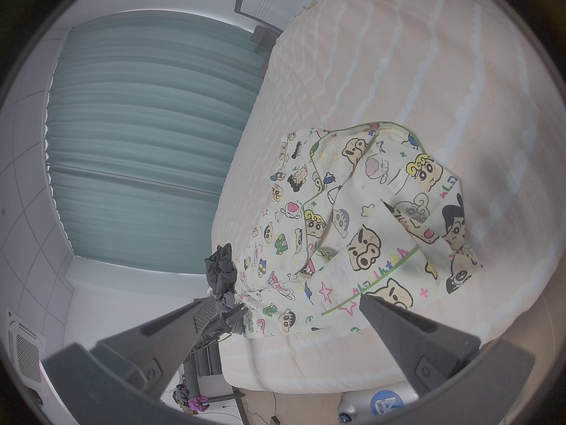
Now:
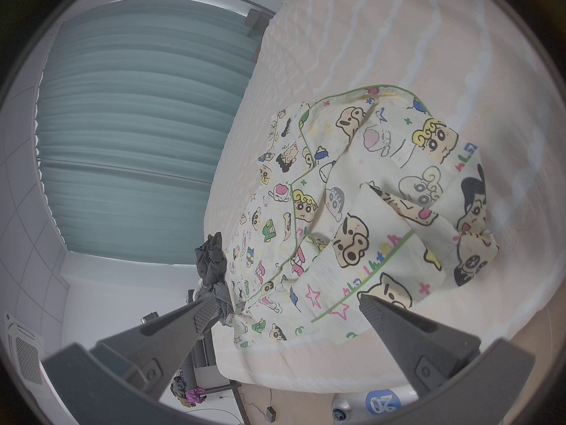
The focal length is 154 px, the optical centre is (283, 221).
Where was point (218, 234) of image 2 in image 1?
[228, 245]
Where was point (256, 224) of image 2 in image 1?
[268, 238]
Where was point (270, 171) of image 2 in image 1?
[281, 189]
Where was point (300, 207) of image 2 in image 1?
[311, 225]
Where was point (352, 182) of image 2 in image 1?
[355, 204]
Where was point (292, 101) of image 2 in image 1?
[301, 124]
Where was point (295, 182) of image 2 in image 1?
[306, 203]
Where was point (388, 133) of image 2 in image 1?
[386, 163]
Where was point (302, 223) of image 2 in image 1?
[313, 239]
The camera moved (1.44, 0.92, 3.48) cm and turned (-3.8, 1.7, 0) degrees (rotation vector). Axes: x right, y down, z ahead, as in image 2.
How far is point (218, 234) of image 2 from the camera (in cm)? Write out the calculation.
Same point in image 1: (228, 245)
Lens distortion: small
With the camera's turn undone = (228, 245) rotated by (3.8, -1.7, 0) degrees = (223, 235)
Shift in x = 223 - 218 = 5 px, too small to triangulate
Depth ≈ 73.5 cm
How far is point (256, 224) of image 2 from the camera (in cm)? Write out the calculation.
Same point in image 1: (268, 238)
Lens distortion: small
With the camera's turn undone = (268, 238) rotated by (3.8, -1.7, 0) degrees = (263, 228)
Shift in x = 263 - 256 = 7 px, too small to triangulate
Depth ≈ 36.9 cm
